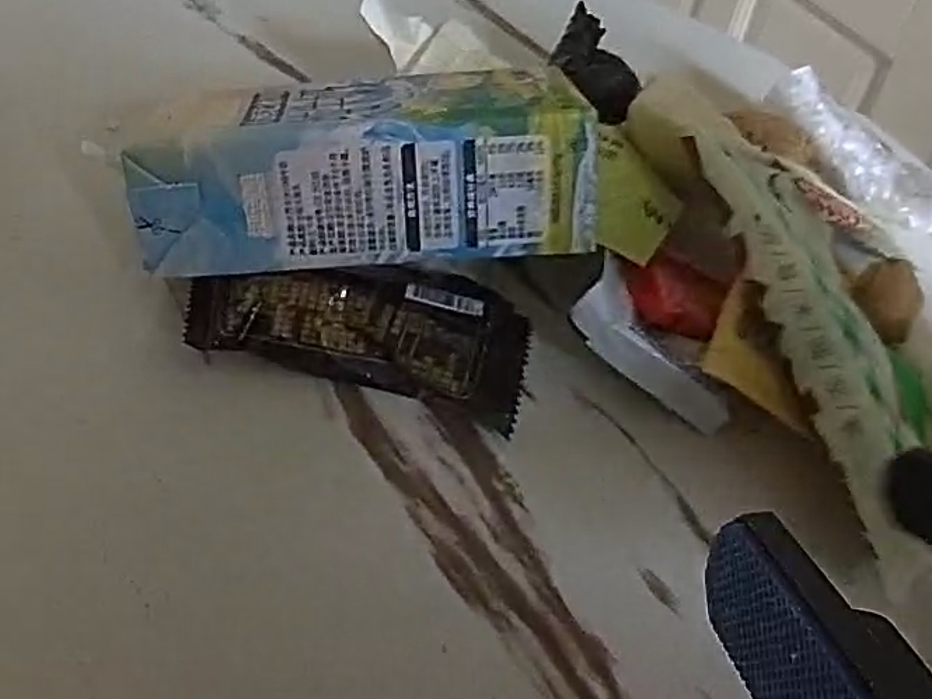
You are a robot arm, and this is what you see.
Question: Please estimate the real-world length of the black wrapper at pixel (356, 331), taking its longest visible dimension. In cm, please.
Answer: Somewhere around 10.9 cm.

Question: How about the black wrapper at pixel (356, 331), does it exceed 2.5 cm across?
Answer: yes

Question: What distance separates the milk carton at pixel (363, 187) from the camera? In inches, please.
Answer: It's roughly 10.9 in from the lens.

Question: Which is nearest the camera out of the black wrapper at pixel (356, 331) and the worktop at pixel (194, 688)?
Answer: I'd say the worktop.

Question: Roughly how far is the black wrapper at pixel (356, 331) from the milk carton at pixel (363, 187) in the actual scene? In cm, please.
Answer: I'd say 4.7 cm.

